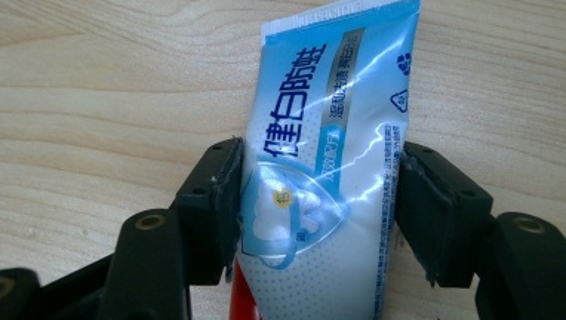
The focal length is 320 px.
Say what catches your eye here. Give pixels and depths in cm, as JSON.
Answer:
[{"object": "tube", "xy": [335, 125], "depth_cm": 8.6}]

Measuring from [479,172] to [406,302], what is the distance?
0.177 feet

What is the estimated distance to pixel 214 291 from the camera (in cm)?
11.5

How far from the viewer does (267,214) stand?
0.086m

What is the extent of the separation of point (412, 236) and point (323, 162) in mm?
30

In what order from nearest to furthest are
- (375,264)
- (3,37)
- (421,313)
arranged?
(375,264), (421,313), (3,37)

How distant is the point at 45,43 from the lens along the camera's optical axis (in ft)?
0.427

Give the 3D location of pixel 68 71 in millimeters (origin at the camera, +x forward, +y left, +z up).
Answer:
(128, 84, 35)

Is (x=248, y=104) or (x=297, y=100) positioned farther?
(x=248, y=104)

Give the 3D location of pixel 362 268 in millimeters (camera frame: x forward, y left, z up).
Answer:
(81, -20, -28)

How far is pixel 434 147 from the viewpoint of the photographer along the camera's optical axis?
0.118 metres

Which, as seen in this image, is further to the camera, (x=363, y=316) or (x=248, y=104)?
(x=248, y=104)

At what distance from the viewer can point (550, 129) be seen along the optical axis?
0.381ft

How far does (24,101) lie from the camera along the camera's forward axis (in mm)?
128

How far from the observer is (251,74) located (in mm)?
125

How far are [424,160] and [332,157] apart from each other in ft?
0.077

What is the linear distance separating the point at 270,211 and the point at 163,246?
0.032 meters

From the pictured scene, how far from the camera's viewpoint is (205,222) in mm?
71
